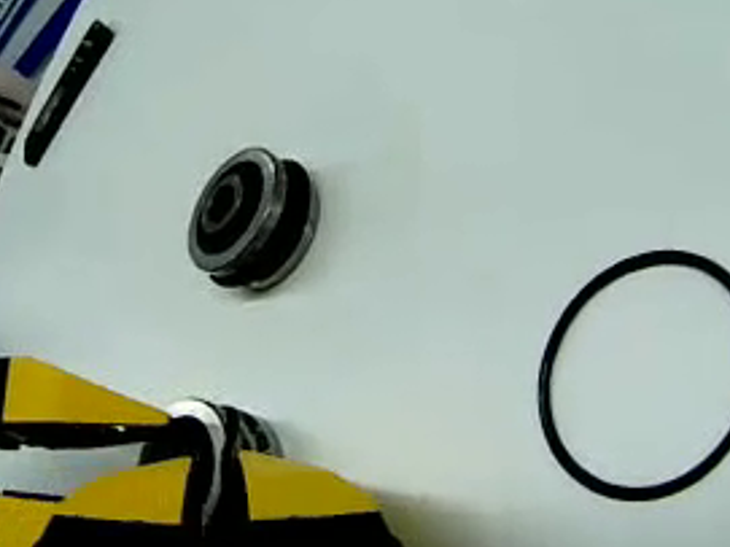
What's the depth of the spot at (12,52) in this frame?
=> It's 297.1 cm away.
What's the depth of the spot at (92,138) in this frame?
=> It's 36.4 cm away.
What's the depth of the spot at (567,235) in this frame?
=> It's 11.4 cm away.
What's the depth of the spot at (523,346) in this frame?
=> It's 11.3 cm away.
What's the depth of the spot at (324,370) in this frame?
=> It's 14.6 cm away.
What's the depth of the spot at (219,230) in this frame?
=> It's 16.3 cm away.
